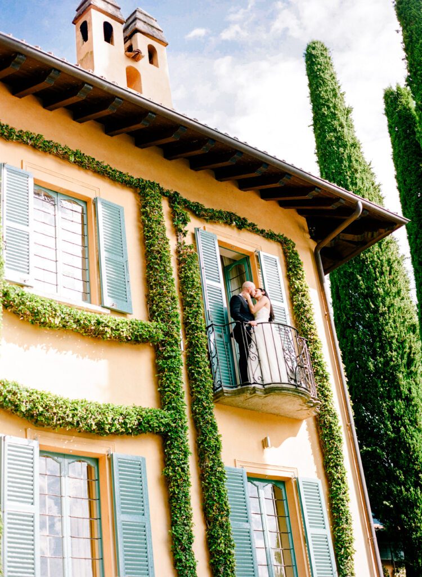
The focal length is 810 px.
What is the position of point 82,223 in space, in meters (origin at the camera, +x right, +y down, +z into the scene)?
(-1.62, -0.82, 10.30)

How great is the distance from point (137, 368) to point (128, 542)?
2.07 metres

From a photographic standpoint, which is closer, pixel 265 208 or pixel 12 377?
pixel 12 377

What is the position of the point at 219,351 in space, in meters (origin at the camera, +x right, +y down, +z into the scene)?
(0.11, 0.82, 10.59)

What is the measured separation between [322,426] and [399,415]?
4889mm

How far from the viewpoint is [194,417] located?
975 centimetres

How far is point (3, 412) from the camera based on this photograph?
8055 millimetres

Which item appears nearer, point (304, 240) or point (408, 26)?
point (304, 240)

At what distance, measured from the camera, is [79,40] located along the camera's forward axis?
1488 cm

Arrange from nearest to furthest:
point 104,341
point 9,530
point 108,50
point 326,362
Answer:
point 9,530
point 104,341
point 326,362
point 108,50

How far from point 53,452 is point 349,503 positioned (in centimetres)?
446

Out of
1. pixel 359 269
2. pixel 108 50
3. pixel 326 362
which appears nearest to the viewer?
pixel 326 362

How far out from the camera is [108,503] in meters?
8.54

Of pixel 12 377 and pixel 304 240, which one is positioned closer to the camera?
pixel 12 377

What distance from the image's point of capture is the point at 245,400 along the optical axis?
10242 millimetres

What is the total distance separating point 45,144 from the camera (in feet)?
32.9

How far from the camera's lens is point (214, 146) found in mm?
11422

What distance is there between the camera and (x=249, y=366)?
1038 cm

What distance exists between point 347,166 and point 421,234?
2.39m

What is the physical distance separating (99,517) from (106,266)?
9.90 feet

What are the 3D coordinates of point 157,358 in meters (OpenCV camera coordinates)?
(-0.65, 0.84, 9.84)

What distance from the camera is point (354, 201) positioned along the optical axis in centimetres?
1254

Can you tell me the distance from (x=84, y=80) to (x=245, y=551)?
5859 mm
